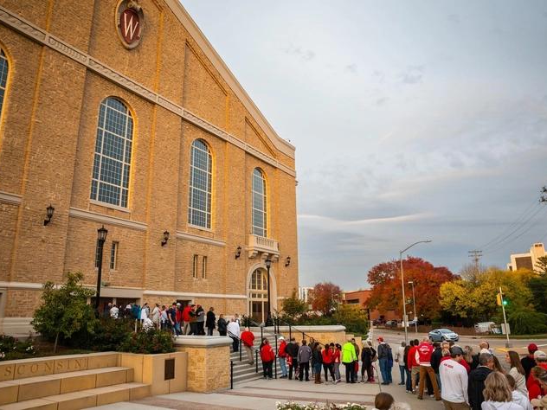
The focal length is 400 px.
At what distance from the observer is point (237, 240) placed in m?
29.6

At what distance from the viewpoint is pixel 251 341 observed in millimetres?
16721

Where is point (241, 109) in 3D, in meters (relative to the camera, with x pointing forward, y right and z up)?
(32.46, -2.62, 7.75)

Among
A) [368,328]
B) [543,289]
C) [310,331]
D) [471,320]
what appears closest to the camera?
[310,331]

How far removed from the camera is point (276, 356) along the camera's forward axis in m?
17.0

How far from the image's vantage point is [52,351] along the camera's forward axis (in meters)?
12.7

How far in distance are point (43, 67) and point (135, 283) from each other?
11273mm

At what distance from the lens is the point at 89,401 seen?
9.87 meters

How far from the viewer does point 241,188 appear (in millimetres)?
30770

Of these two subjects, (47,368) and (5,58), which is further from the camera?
(5,58)

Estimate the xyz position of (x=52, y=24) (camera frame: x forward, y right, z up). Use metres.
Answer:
(19.07, -10.37, 8.47)

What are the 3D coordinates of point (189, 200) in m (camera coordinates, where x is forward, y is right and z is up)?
(26.53, -5.56, 0.32)

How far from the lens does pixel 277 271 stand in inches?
1320

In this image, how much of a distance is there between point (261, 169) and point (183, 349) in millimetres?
22836

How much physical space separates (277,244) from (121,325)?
66.6 ft

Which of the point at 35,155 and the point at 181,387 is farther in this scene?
the point at 35,155

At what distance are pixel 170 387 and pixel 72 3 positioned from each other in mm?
18769

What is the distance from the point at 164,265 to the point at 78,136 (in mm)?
8286

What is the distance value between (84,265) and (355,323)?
21106mm

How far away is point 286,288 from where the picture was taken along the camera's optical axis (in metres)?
33.6

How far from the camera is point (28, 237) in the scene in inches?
660

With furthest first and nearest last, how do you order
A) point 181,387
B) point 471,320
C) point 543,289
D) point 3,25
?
point 543,289 > point 471,320 > point 3,25 > point 181,387
